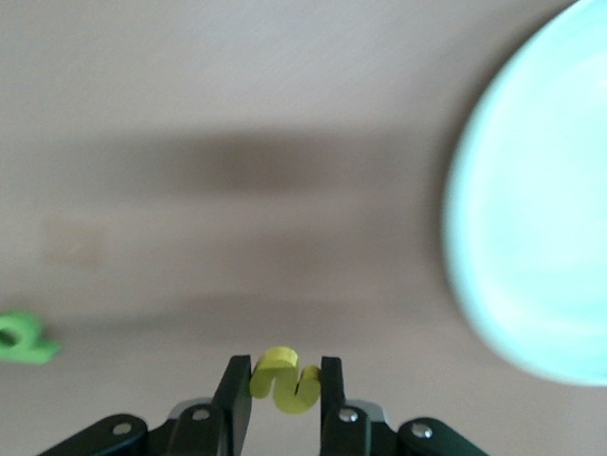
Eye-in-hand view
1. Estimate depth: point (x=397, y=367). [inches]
around 9.5 in
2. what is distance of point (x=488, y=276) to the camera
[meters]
around 0.213 m
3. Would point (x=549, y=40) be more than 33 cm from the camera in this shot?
no
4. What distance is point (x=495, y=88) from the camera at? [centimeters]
around 17.3 cm
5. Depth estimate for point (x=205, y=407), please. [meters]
around 0.121 m
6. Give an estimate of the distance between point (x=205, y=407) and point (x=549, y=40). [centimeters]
around 19.1 cm
